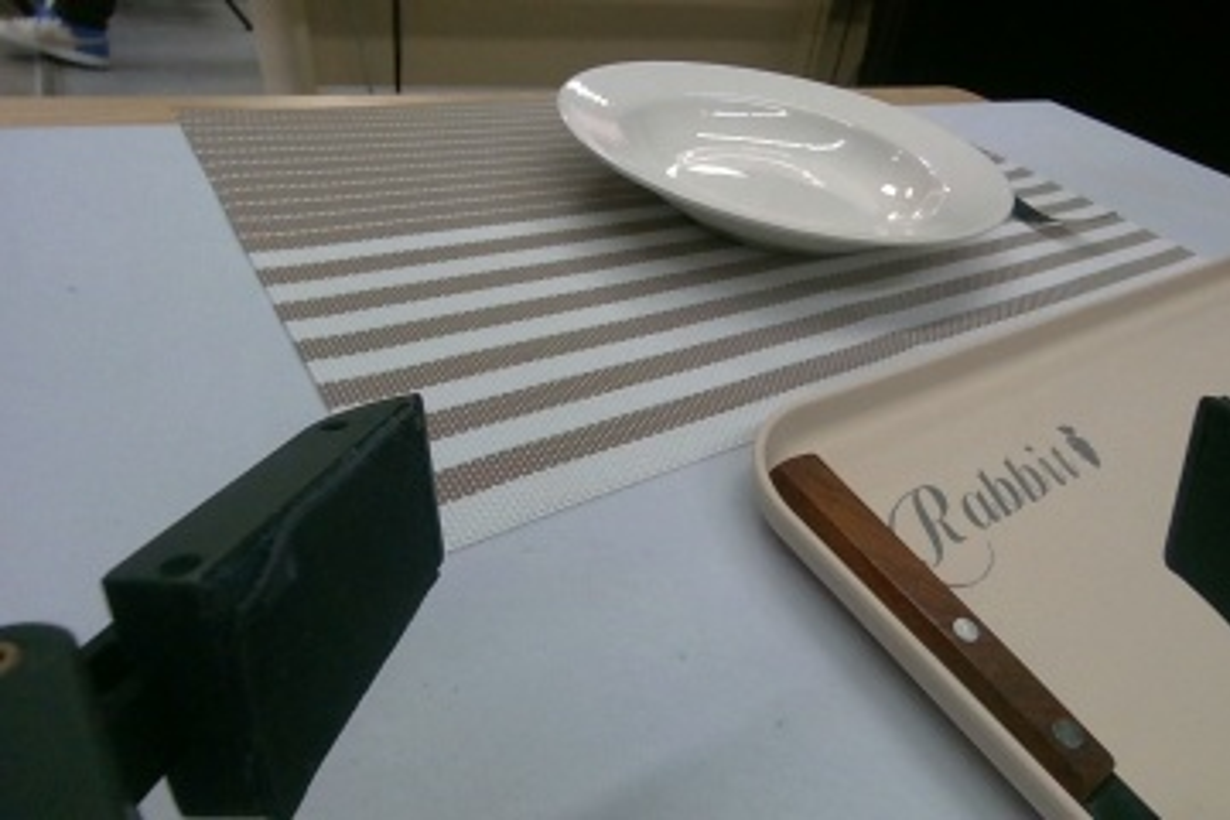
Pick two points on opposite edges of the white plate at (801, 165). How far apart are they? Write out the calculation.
Real size ≈ 19.7 cm
Edge pixels: (559, 106), (1006, 218)
Size in pixels = √((1006 − 559)² + (218 − 106)²) = 461 px
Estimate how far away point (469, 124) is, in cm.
38.2
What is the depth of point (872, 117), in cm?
40.9
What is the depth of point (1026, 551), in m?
0.202
